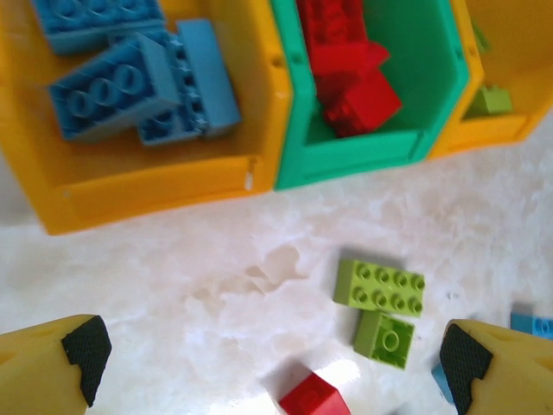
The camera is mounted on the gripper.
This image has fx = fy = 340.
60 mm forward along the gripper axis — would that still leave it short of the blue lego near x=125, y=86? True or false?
true
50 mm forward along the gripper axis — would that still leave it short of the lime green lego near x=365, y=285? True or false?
true
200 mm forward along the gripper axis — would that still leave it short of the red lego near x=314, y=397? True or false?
false
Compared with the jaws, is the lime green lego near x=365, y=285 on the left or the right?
right
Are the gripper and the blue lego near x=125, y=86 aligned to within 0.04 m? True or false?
false
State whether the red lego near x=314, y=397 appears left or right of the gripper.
right
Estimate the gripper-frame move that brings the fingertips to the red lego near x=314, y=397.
right: 26 mm; down: 126 mm; forward: 70 mm
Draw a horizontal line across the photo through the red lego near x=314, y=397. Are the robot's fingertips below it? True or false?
false
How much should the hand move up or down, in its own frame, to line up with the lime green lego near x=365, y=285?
down: 77 mm
